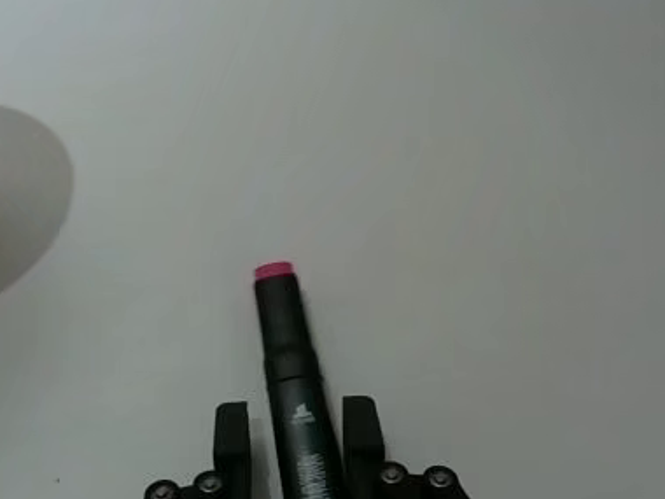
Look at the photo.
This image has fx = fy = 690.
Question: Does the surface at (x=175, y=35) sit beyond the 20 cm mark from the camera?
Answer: yes

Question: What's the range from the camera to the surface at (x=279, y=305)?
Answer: 20.5 cm

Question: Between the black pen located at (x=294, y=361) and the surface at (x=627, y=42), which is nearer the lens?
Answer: the black pen located at (x=294, y=361)

